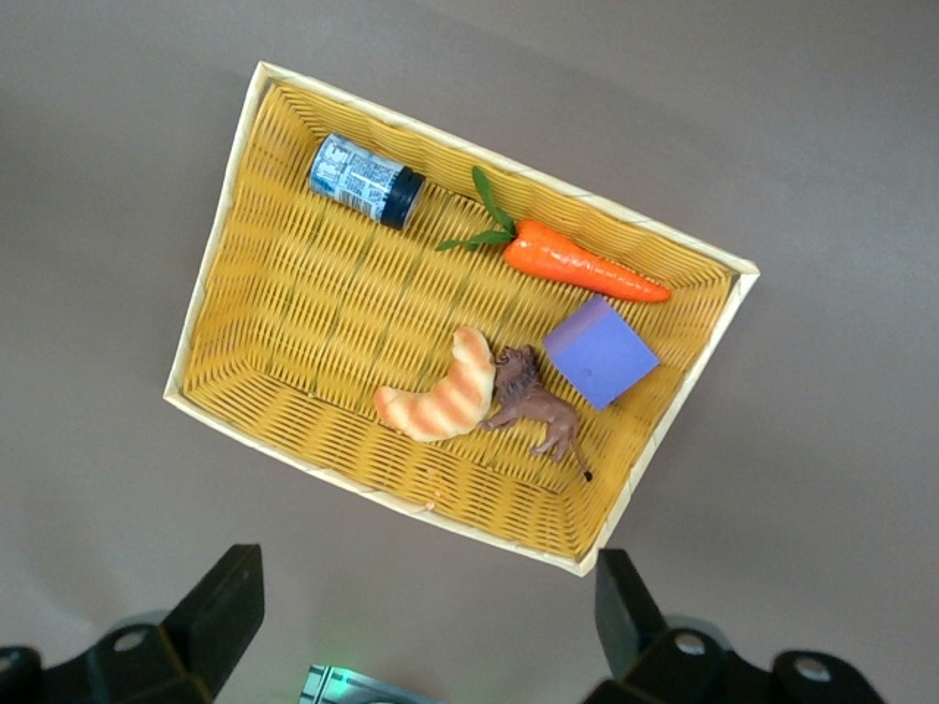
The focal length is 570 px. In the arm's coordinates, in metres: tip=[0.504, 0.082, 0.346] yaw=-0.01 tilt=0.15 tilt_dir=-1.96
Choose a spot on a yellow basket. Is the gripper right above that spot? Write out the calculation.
Yellow basket: at (439, 508)
Going straight down, the gripper lands at: (477, 324)
Error right in the picture ~ -0.032 m
Error up in the picture ~ -0.144 m
Picture right, in the arm's axes = (cos(yaw), sin(yaw)) = (cos(-0.01), sin(-0.01)) = (1.000, -0.010)
Picture up, in the arm's axes = (-sin(yaw), cos(yaw)) = (0.010, 1.000)
Move = error right * picture right + error up * picture up = -0.032 * (1.000, -0.010) + (-0.144) * (0.010, 1.000) = (-0.033, -0.144) m
Goal = tip + move = (0.504, 0.082) + (-0.033, -0.144) = (0.471, -0.062) m
Length of the move = sqrt((-0.033)**2 + (-0.144)**2) = 0.148 m
Lined up (within 0.02 m)? 0.148 >= 0.02, so no
